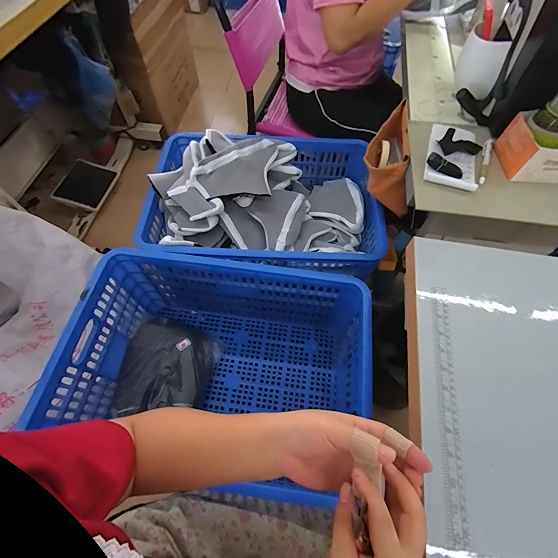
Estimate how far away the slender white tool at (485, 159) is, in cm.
56.4
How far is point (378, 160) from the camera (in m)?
0.647
